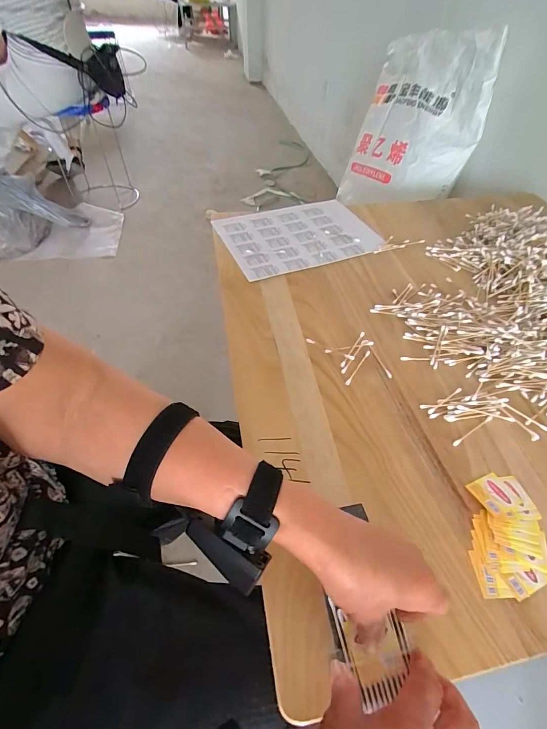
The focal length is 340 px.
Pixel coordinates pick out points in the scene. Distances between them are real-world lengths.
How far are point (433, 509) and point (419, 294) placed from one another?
342mm

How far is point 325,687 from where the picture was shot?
0.833ft

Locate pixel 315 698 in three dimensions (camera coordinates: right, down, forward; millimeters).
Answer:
(32, 256, 251)

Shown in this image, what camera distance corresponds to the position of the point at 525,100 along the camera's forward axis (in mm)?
774

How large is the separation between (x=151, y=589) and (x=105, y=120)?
79.64 inches

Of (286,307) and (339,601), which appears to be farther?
(286,307)

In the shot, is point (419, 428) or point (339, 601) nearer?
point (339, 601)

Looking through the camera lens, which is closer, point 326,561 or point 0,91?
point 326,561

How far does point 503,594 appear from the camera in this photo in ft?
0.97

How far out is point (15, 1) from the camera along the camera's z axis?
1.22 m

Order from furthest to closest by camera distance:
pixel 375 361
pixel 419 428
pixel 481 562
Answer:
pixel 375 361, pixel 419 428, pixel 481 562

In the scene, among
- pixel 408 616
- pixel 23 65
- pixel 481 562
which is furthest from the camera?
pixel 23 65

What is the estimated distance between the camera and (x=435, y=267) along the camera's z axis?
620mm

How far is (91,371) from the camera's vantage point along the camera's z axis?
246 mm

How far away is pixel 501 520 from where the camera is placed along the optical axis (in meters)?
0.33

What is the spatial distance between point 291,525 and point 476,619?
204mm

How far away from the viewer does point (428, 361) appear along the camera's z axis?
471 mm

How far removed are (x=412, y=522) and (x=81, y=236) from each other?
181.9 centimetres

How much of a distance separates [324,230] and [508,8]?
513 mm

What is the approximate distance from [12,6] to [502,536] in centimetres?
197.0

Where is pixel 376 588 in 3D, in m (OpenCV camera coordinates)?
(0.071, 0.155, 0.229)

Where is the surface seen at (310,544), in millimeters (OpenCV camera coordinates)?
(26, 125, 231)

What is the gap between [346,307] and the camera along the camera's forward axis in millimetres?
540
